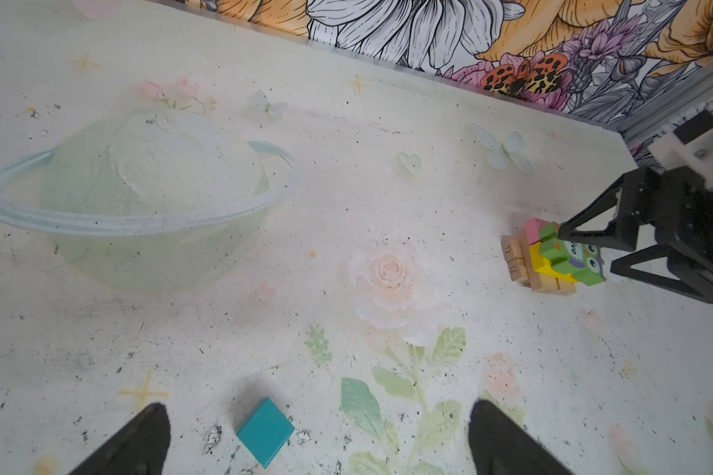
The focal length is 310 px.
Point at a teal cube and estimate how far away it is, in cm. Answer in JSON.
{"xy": [266, 430], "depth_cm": 21.8}
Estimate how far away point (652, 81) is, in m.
0.574
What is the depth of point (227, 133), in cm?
34.7
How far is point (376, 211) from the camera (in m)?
0.364
